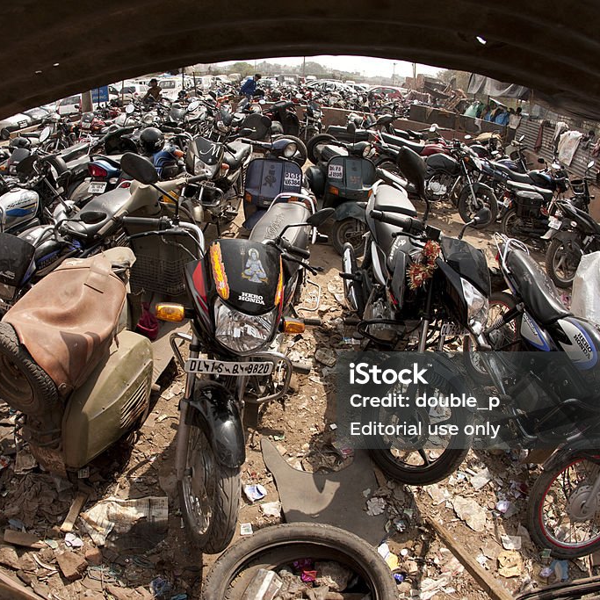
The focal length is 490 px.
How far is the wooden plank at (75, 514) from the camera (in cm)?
290.2
